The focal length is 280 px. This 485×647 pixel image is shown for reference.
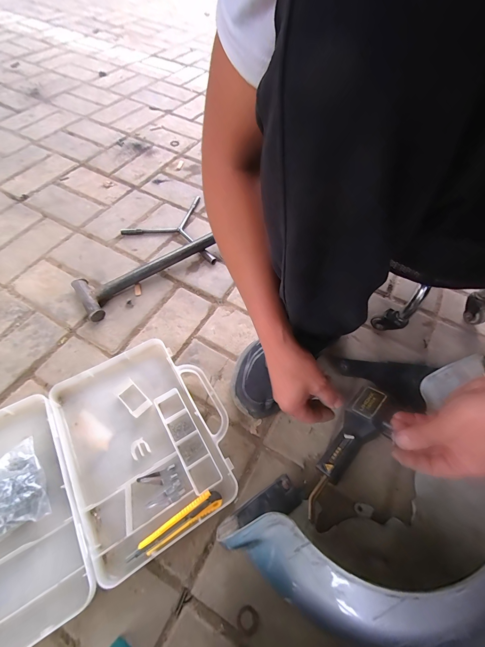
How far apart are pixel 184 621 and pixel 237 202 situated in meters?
0.495

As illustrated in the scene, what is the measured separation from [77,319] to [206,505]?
40.5 cm

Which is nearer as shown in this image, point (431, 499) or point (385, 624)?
point (385, 624)

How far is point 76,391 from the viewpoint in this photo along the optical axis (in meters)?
0.460

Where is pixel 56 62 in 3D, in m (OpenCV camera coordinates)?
(-0.732, -1.029, 1.086)

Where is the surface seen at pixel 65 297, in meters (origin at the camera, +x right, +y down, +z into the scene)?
(-0.357, -0.052, 0.555)

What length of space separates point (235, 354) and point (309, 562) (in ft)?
1.017

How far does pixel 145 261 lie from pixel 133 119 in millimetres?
643

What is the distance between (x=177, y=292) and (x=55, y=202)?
16.48 inches

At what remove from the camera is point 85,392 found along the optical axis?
0.462 m

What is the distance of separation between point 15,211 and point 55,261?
0.721ft

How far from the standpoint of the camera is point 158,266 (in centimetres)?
57.8

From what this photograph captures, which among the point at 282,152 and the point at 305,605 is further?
the point at 305,605

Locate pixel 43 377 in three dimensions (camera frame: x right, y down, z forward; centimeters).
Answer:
(-34.2, 9.3, 47.4)

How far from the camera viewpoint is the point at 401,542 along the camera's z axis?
0.360 meters

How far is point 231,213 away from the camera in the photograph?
310 mm

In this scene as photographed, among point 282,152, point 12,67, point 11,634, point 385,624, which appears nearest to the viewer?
point 282,152

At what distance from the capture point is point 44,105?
923 millimetres

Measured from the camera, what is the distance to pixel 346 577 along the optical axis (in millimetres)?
259

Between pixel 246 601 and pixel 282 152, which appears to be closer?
pixel 282 152

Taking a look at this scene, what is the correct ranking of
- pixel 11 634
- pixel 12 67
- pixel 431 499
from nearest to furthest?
1. pixel 11 634
2. pixel 431 499
3. pixel 12 67

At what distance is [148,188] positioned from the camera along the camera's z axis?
2.482 feet

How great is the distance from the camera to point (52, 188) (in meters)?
0.716
